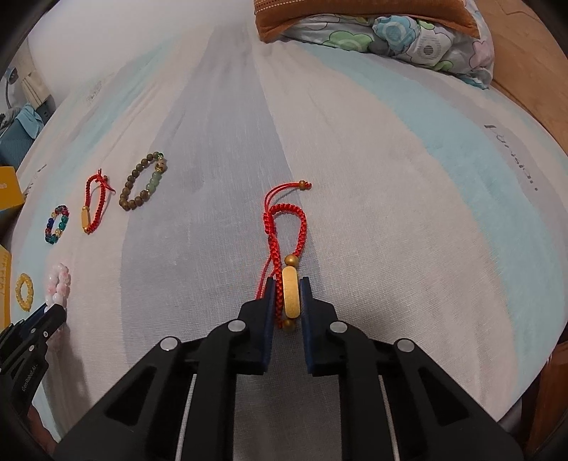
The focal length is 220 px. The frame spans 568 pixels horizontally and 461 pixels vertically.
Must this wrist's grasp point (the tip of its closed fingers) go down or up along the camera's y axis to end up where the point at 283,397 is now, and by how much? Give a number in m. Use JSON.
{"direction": "down", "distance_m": 0.056}

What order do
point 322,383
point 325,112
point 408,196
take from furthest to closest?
1. point 325,112
2. point 408,196
3. point 322,383

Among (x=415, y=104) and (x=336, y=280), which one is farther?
(x=415, y=104)

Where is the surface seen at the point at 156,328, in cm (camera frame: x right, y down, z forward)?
(-8.8, 6.4, 11.3)

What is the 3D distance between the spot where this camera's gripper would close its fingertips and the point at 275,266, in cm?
1.8

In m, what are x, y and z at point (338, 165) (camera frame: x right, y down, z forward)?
(0.041, -0.055, 0.175)

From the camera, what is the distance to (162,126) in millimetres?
235

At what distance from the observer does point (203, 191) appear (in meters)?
0.166

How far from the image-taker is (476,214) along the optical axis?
0.481 feet

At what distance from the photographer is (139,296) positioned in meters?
0.123

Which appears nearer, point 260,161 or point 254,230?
point 254,230

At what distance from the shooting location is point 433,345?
103 mm

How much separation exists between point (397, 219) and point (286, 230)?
0.081m

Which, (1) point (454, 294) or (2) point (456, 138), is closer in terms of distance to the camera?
(1) point (454, 294)

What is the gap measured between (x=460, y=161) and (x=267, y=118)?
22.3 centimetres

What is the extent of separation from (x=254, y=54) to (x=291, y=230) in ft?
1.725

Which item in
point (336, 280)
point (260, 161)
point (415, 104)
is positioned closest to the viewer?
point (336, 280)

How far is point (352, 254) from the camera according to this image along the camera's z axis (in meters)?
0.136

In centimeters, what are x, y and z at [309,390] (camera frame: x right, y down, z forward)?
(1.0, 8.8, 9.7)

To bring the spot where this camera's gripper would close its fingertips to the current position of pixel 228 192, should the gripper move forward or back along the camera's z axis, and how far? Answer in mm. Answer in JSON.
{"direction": "forward", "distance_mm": 35}

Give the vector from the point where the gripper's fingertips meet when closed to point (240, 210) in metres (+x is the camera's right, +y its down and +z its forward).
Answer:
(-0.037, -0.051, 0.026)

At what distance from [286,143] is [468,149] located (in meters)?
0.227

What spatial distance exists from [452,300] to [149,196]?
257mm

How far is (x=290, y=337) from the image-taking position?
11.2cm

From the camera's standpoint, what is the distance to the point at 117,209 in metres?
0.162

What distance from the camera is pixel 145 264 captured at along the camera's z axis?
0.444ft

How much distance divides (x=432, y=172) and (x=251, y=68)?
1.248 feet
